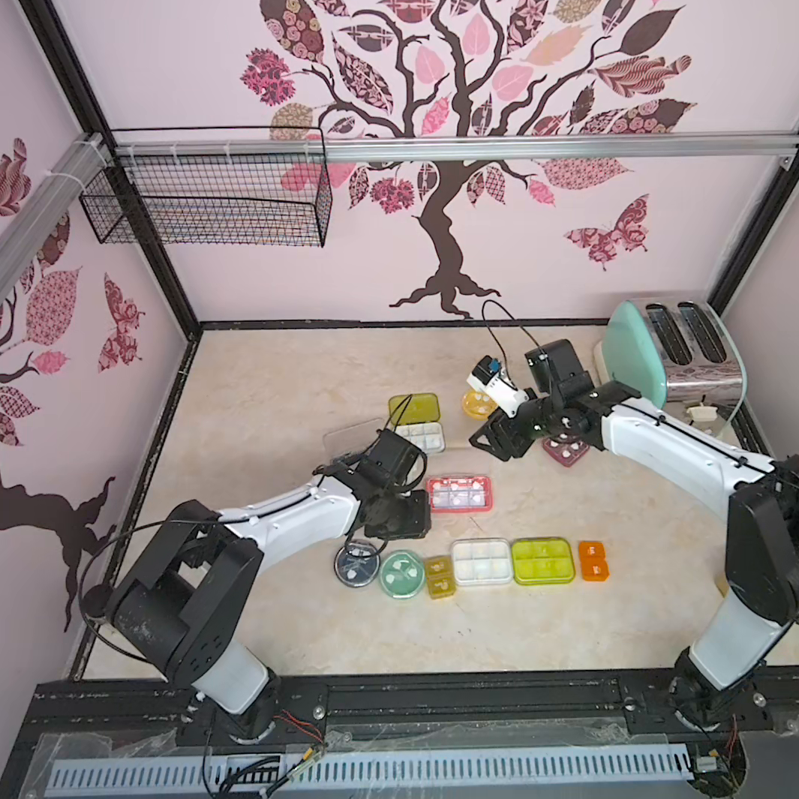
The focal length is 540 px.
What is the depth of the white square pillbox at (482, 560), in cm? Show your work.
Real span ≈ 9.6 cm
Opposite edges: (453, 560), (512, 560)
Span in pixels = 512 - 453 = 59 px
Distance from the camera = focal length * real span / span in pixels = 540 * 9.6 / 59 = 87.9 cm
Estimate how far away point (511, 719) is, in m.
0.75
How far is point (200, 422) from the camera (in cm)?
108.0
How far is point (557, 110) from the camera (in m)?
0.93
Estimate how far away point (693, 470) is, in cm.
54.1
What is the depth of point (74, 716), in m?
0.76
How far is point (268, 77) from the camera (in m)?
0.87
